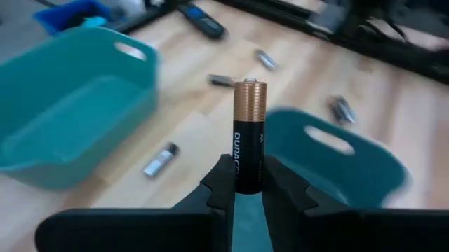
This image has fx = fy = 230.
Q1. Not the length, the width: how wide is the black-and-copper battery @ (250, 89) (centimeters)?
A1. About 1.3 centimeters across.

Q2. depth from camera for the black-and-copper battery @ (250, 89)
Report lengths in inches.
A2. Its depth is about 3.7 inches.

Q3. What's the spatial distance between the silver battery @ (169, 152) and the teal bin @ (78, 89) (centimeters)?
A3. About 18.5 centimeters.

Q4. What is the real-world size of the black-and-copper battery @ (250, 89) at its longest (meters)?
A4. close to 0.048 meters

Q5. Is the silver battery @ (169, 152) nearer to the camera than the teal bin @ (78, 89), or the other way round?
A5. It looks like the silver battery is nearer.

